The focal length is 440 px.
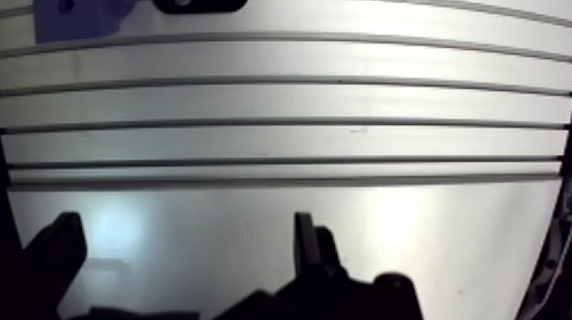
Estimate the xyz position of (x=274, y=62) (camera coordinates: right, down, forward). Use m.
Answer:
(-0.013, -0.110, 0.484)

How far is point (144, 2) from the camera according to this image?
1.455 feet

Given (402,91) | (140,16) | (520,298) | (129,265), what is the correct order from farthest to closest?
1. (520,298)
2. (129,265)
3. (402,91)
4. (140,16)

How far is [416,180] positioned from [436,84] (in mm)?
127

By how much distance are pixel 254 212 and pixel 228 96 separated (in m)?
0.15

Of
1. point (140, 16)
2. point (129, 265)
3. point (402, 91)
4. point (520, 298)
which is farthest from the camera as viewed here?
point (520, 298)

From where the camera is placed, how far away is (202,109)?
498 mm

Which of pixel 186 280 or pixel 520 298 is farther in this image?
pixel 520 298

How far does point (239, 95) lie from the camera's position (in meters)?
0.50

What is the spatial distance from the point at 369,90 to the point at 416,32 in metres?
0.09

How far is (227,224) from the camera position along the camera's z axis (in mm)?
548

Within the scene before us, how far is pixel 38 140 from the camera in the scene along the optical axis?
489 millimetres

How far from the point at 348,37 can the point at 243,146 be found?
178 millimetres

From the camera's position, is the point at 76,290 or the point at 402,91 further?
the point at 76,290

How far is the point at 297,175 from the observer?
54.0cm

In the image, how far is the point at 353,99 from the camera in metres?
0.51

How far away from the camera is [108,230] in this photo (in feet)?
1.75

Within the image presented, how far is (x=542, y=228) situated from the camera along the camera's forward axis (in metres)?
0.60

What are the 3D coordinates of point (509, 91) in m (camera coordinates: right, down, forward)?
(0.300, -0.092, 0.525)

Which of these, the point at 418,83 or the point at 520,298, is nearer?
the point at 418,83

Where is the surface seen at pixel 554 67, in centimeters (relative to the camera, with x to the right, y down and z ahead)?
(37.4, -13.0, 51.4)

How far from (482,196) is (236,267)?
354 mm

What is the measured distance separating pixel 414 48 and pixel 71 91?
41.1 cm
